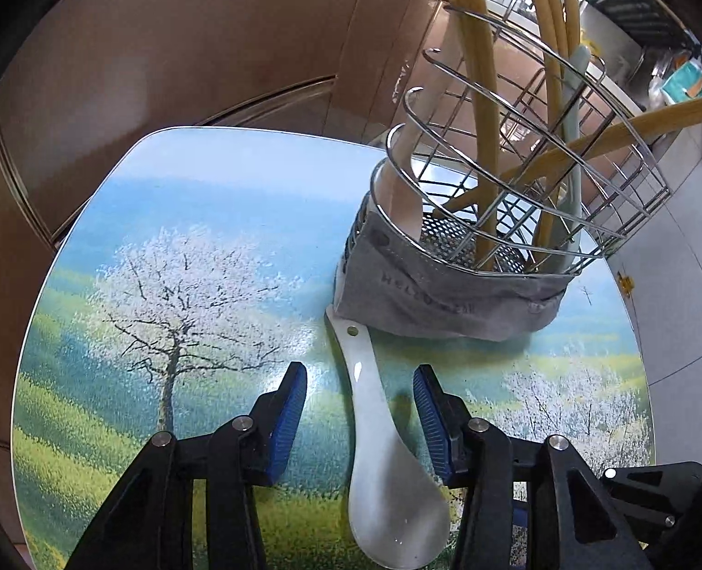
(1) Which one is farther, camera-wise: the landscape-printed table seen at (171, 282) or the white ceramic spoon seen at (382, 451)? Answer in a sentence.
Solution: Seen from the camera, of the landscape-printed table seen at (171, 282) and the white ceramic spoon seen at (382, 451) the further one is the landscape-printed table.
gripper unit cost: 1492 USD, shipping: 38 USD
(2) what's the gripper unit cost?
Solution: 1492 USD
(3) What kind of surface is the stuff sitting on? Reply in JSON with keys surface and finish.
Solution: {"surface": "table with a printed landscape", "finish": "glossy"}
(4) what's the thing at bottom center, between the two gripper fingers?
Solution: a white spoon
(5) Quick one: the spot at (266, 144) nearer the lens than the spot at (410, 427)?
Solution: Nope.
(6) Find the depth of the utensil holder seen at (446, 300). Answer in a sentence.
Solution: From where the picture was taken, the utensil holder seen at (446, 300) is about 11.7cm away.
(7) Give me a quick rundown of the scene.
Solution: A black two-fingered gripper with blue pads is reaching over a glossy table printed with trees and fields. A white spoon lies between the fingers, next to a wire basket with a grey band holding wooden utensils. Brown panels and a tiled floor show behind the table.
